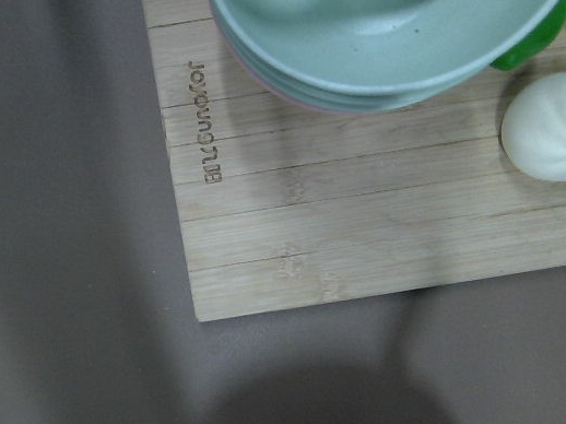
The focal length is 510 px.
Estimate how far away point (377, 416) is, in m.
0.338
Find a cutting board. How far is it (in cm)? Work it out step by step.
Position in the image: (307, 208)
Opposite edges: (167, 149), (513, 97)
Size in pixels = sqrt((513 - 167)^2 + (149 - 97)^2) = 350 px
Physical size ≈ 20.3 cm
Distance = focal length * physical size / size in pixels = 510 * 20.3 / 350 = 29.6 cm
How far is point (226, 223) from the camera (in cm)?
30.1
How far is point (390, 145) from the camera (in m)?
0.295
